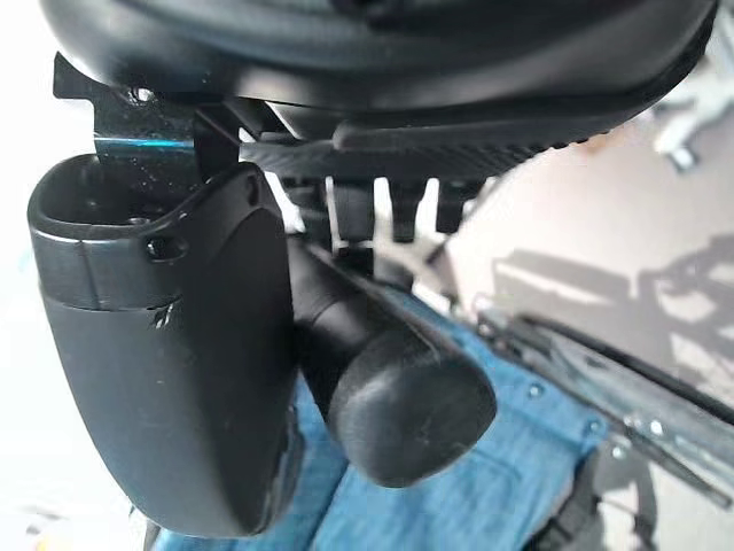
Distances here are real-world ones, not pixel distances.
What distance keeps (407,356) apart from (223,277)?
1.55 inches

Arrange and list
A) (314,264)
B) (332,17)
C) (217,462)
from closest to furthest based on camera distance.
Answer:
(332,17) → (217,462) → (314,264)

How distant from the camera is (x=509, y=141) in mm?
64

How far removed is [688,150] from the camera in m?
0.803

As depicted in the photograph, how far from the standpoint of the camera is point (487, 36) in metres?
0.048

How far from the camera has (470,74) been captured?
0.169ft

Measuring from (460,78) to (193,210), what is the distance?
4.6 centimetres

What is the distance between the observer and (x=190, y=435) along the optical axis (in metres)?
0.066

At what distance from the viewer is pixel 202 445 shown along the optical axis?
6.8 centimetres

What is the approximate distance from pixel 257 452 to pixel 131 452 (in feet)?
0.085

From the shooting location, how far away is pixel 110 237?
0.050m

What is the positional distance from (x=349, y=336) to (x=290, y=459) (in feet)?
0.151

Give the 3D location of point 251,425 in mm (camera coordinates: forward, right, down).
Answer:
(79, -26, 32)

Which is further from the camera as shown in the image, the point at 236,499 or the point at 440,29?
the point at 236,499

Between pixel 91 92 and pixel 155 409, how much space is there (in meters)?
0.055

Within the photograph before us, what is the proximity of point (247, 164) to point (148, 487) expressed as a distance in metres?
0.071

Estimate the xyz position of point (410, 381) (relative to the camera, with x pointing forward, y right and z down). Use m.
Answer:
(0.071, 0.009, 0.020)

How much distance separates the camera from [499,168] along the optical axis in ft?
0.264

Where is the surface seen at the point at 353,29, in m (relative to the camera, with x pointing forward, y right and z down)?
(0.047, -0.002, -0.035)

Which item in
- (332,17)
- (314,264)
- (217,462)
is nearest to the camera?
(332,17)

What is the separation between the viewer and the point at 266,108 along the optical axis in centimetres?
6.5

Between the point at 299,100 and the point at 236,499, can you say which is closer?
the point at 299,100
